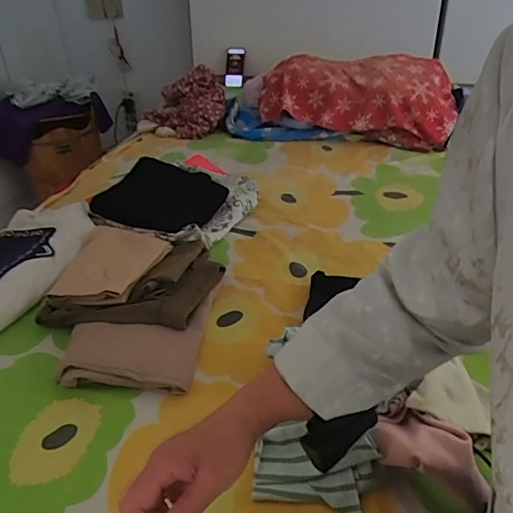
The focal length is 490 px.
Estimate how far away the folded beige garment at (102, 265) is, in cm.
92.3
